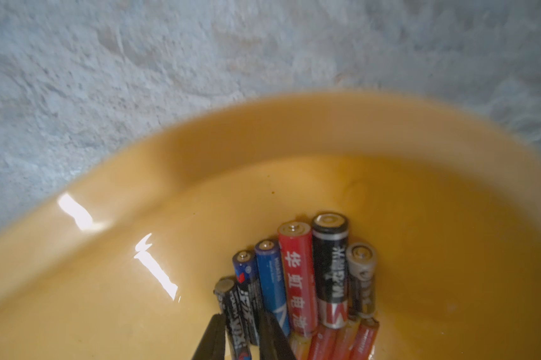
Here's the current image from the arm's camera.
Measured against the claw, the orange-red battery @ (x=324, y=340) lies right.
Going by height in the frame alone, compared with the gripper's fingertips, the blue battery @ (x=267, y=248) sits higher.
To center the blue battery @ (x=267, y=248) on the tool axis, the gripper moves 0.010 m right and 0.030 m up.
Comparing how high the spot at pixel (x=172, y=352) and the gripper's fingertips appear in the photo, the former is lower.
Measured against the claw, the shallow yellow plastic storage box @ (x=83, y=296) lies left.
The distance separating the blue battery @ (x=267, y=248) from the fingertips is 0.033 m.
